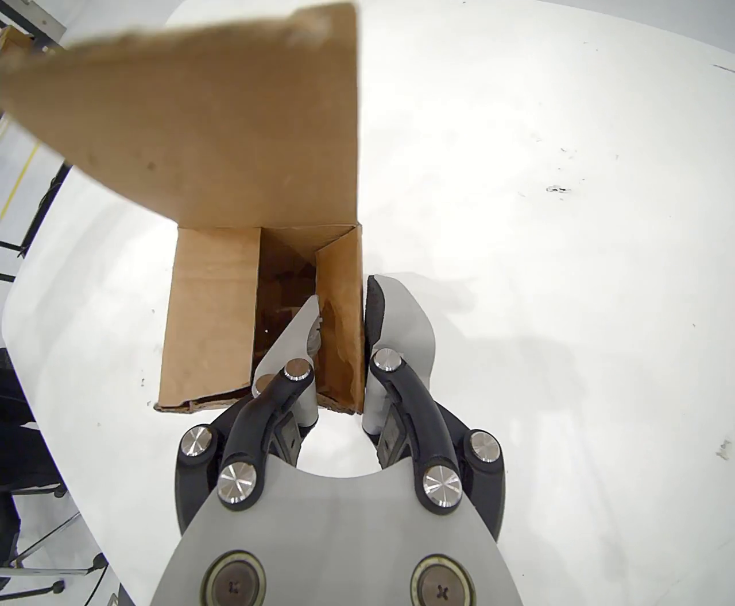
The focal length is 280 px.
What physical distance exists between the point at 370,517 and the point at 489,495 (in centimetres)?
2.8

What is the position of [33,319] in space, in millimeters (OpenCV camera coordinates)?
(-415, 26, 348)

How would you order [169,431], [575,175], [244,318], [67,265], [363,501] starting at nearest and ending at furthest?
[363,501]
[244,318]
[575,175]
[169,431]
[67,265]

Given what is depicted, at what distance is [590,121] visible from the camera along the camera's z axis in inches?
6.26

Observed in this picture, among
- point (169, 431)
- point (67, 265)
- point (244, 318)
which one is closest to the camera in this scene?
point (244, 318)

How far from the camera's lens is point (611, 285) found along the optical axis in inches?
5.60

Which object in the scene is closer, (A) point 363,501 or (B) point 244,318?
(A) point 363,501

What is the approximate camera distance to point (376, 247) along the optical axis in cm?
19.7

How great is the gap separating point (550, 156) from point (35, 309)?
58.5 cm

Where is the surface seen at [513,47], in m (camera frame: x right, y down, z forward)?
(0.124, -0.188, 0.185)

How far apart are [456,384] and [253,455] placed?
5.18 inches

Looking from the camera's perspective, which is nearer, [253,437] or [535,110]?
[253,437]

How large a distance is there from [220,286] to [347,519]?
9.3 centimetres

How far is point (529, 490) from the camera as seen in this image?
140mm

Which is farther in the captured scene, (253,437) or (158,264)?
(158,264)

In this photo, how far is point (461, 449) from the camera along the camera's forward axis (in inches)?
2.72

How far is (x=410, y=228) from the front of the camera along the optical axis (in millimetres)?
191

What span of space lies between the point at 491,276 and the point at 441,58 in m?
0.183

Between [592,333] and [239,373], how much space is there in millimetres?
180

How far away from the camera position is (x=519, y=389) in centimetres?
15.0

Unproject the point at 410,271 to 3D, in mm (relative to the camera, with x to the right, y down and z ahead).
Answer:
(41, -18, 185)

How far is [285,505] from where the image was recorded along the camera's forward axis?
0.057 m

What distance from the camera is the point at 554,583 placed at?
127 millimetres
